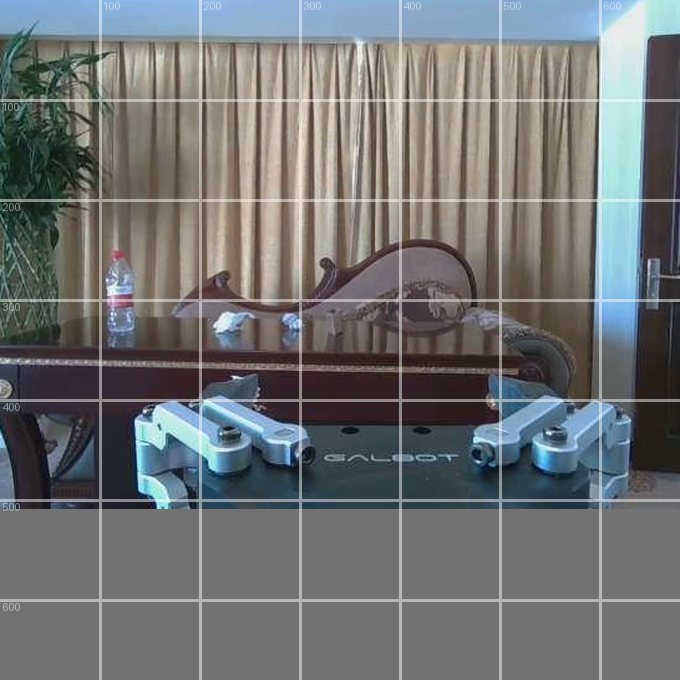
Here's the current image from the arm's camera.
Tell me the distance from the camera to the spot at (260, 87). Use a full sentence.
From where the picture was taken, the spot at (260, 87) is about 322 centimeters away.

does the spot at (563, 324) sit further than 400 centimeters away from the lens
no

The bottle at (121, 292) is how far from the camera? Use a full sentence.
The range from the camera to the bottle at (121, 292) is 123 centimeters.

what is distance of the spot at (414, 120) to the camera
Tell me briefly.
The spot at (414, 120) sits 322 centimeters from the camera.

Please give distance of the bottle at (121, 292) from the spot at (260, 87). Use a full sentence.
The distance separating the bottle at (121, 292) and the spot at (260, 87) is roughly 231 centimeters.

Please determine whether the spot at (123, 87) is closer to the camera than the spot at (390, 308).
no

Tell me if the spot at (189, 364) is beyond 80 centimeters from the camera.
yes

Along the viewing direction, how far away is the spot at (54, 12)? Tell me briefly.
The depth of the spot at (54, 12) is 272 centimeters.

